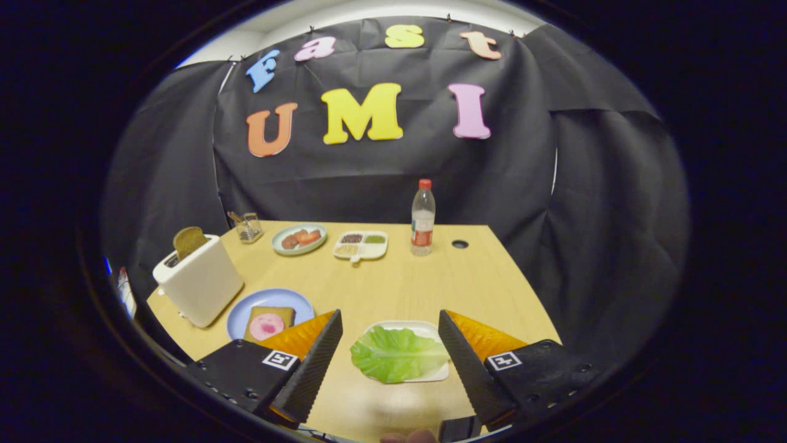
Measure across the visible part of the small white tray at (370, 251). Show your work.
True size ≈ 16.2 cm
Edges: (334, 247), (387, 247)
Apparent size = 387 - 334 = 53 px
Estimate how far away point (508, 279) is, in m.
0.43
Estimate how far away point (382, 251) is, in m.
0.55
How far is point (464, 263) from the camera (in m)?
0.51
